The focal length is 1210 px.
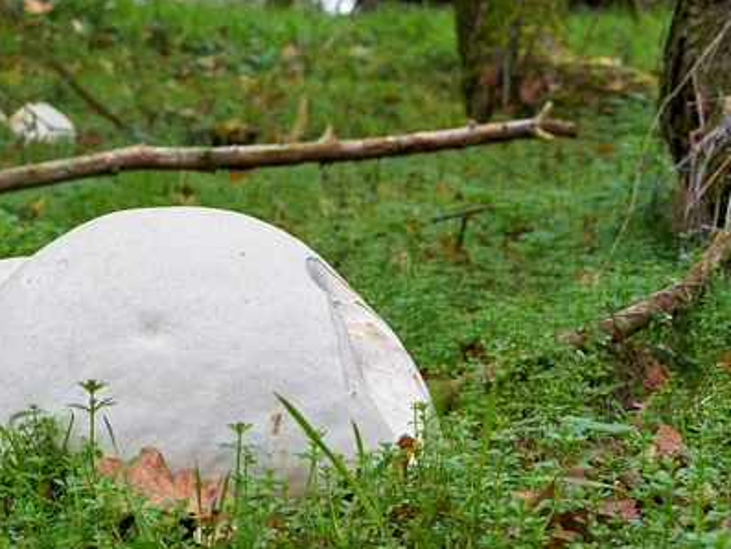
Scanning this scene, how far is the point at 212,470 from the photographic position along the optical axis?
8.17 feet

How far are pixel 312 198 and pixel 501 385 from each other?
411 cm

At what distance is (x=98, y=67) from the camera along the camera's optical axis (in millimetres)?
11695

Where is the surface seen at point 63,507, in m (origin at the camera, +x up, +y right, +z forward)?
(-0.44, -0.57, 2.27)

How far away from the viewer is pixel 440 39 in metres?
13.2

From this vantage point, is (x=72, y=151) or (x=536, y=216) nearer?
(x=536, y=216)

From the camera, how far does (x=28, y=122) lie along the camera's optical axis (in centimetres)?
918

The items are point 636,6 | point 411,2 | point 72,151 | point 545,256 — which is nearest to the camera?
point 545,256

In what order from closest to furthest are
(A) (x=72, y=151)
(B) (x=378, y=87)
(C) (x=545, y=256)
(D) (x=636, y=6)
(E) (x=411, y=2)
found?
(C) (x=545, y=256) → (A) (x=72, y=151) → (B) (x=378, y=87) → (D) (x=636, y=6) → (E) (x=411, y=2)

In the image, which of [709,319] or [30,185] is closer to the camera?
[709,319]

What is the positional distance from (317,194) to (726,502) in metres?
5.13

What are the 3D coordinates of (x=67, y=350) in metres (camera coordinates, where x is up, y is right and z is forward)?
(-0.17, -0.64, 2.59)

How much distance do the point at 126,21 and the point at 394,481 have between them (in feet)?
37.7

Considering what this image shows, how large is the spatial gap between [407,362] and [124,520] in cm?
94

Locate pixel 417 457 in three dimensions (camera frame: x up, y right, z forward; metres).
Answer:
(-0.37, 0.10, 2.44)

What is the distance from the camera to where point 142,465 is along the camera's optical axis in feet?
8.04

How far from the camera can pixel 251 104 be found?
10.8 m

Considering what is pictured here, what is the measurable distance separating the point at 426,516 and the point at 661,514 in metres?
0.41

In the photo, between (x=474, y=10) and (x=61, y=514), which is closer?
(x=61, y=514)

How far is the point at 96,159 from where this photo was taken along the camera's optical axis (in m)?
5.43

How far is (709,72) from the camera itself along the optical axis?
5348mm

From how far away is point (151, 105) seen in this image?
10538 mm

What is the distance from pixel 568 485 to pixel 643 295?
5.53 ft
